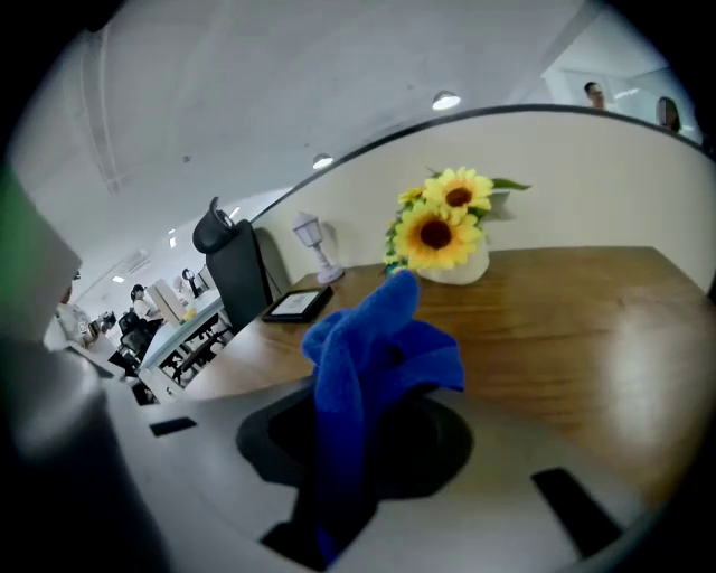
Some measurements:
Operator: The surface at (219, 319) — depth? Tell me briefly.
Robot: It's roughly 2.170 m from the lens.
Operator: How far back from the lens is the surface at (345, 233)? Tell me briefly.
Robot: Its depth is about 0.436 m.
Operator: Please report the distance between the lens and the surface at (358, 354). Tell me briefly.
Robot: The surface at (358, 354) sits about 0.074 m away.
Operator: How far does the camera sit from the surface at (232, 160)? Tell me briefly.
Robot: Maybe 2.512 m.
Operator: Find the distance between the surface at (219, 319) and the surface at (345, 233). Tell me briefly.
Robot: Approximately 2.818 m.
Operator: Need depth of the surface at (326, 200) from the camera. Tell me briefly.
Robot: That's 0.407 m.
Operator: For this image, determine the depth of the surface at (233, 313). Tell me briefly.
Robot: 0.728 m.
